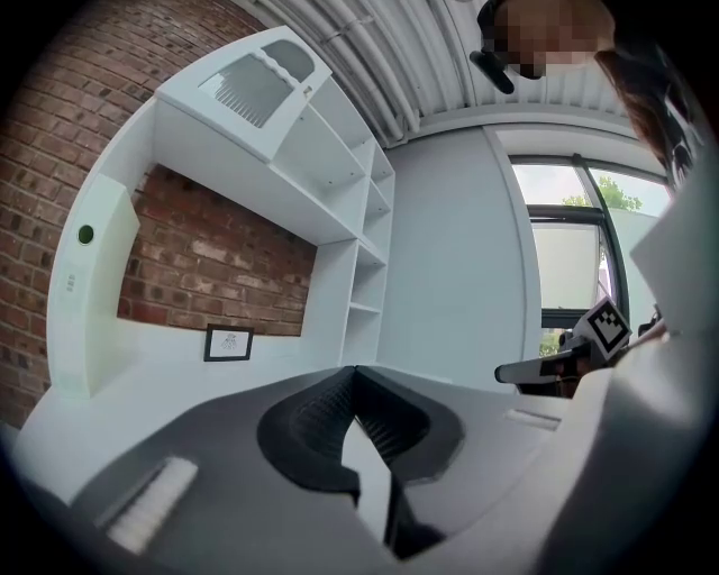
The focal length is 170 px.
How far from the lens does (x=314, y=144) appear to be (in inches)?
21.75

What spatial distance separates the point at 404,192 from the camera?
4.196 feet

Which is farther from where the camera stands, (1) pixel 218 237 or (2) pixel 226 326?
(1) pixel 218 237

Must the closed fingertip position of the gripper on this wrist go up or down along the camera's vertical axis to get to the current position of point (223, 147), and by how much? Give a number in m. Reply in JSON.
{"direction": "up", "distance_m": 0.356}

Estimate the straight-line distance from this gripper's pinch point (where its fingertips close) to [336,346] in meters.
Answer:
0.505

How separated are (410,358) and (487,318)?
509 millimetres

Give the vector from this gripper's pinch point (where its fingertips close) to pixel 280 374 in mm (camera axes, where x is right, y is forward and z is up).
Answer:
(-234, 343, -222)

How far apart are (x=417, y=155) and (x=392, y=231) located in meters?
0.865

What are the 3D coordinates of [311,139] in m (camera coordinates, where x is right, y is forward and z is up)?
(-0.168, 0.531, 0.563)

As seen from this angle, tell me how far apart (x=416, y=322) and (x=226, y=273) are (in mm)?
1010

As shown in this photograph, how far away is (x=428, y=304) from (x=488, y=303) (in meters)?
0.352

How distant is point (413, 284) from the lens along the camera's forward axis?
107.3 cm

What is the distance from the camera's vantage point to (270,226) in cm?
65.3

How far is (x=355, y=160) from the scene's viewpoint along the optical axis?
24.52 inches

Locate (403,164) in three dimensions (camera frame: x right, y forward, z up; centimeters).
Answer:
(45.8, 136.0, 112.1)

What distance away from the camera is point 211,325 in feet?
1.290

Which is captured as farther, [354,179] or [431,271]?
[431,271]

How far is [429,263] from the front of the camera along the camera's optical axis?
1.051 metres

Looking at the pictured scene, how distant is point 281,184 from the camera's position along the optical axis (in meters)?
0.389

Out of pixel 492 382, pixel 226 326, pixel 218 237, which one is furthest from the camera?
pixel 492 382

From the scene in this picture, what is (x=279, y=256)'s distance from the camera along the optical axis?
698 mm

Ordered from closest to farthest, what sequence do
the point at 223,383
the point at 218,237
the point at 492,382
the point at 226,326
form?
the point at 223,383 < the point at 226,326 < the point at 218,237 < the point at 492,382

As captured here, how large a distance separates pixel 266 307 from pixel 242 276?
0.162m

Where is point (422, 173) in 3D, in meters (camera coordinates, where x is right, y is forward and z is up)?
(0.578, 1.234, 0.942)

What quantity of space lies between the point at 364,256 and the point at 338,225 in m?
0.249

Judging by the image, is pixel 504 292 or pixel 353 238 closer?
pixel 353 238

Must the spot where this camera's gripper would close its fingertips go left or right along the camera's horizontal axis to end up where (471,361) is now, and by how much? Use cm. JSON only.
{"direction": "right", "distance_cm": 64.3}
